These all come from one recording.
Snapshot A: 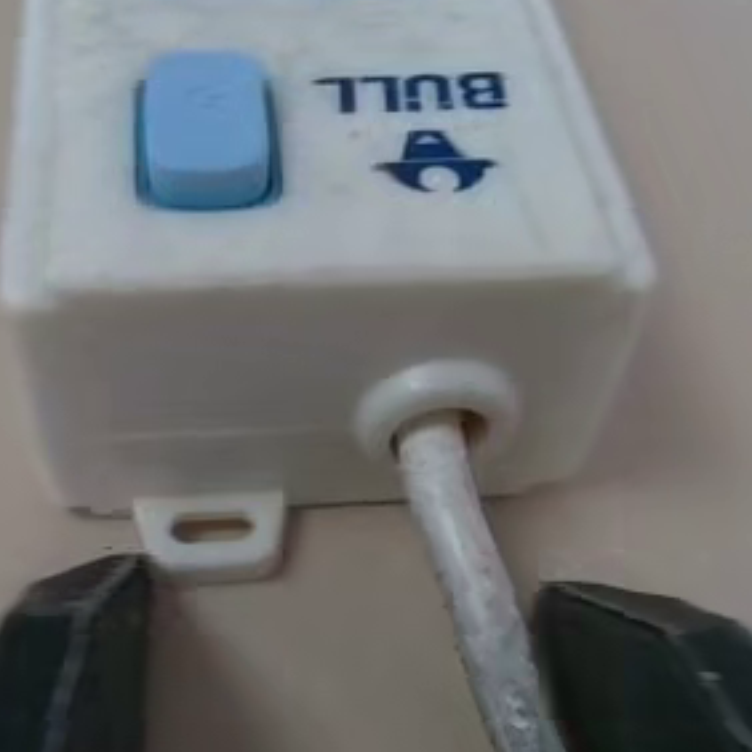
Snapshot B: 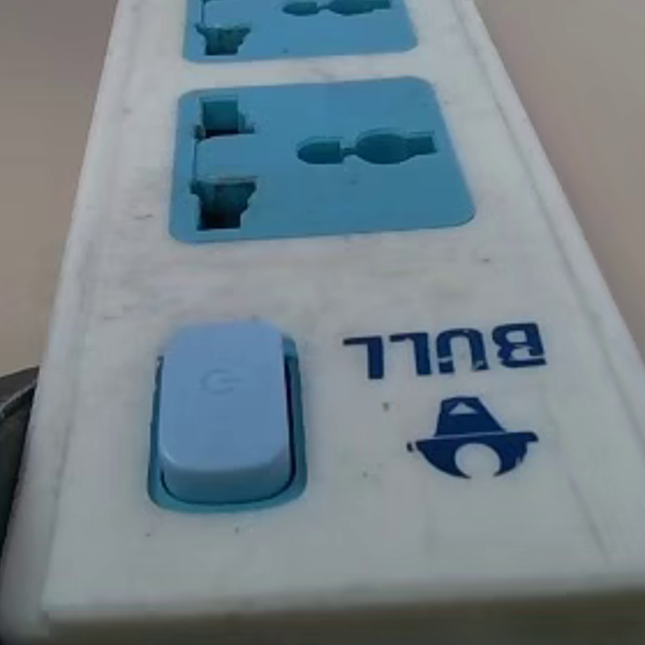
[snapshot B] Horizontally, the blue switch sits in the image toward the left.
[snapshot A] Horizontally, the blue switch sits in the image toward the left.
